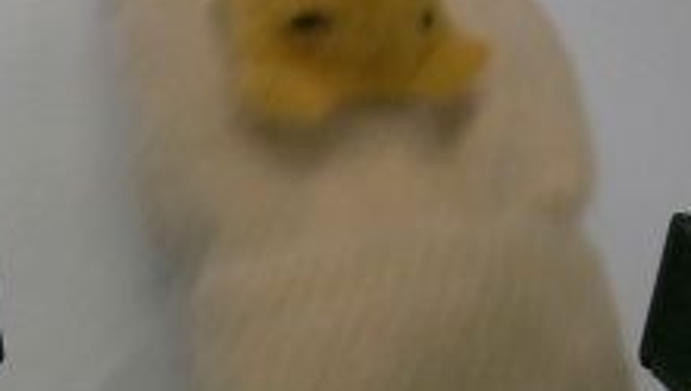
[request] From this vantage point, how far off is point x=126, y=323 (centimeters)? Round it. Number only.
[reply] 14
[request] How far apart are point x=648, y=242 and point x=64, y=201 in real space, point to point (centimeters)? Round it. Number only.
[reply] 13
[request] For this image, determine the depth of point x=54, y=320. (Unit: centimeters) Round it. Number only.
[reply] 13
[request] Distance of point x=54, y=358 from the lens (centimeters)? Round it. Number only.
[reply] 13
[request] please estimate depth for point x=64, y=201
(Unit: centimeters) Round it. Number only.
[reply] 15
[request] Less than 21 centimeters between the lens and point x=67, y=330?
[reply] Yes.
